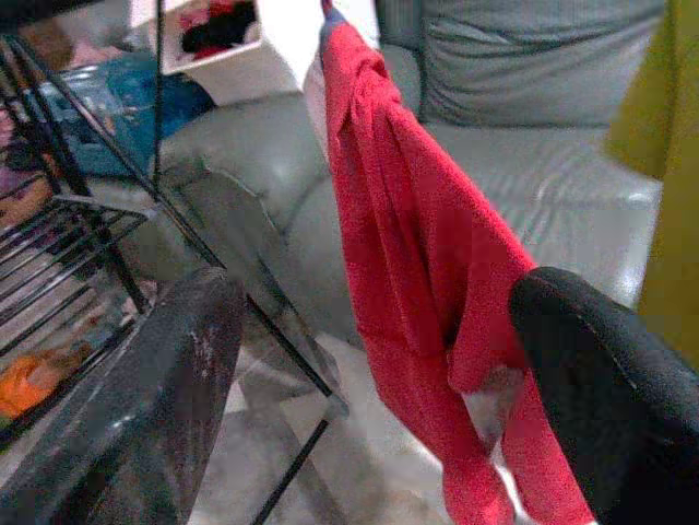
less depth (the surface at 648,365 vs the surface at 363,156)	The surface at 648,365.
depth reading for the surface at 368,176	26.2 cm.
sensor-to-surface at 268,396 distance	101.4 cm.
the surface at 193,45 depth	96.1 cm.
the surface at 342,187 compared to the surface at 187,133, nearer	The surface at 342,187.
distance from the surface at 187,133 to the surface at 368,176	76.2 cm.
